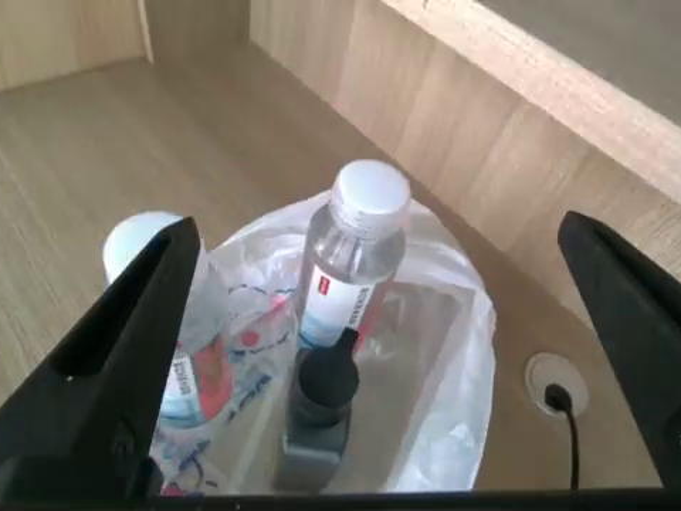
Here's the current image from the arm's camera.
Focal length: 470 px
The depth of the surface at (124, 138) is 475 mm.
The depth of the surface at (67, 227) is 400 mm.
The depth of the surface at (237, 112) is 535 mm.
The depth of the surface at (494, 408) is 372 mm.
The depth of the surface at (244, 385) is 353 mm.
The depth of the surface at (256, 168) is 488 mm.
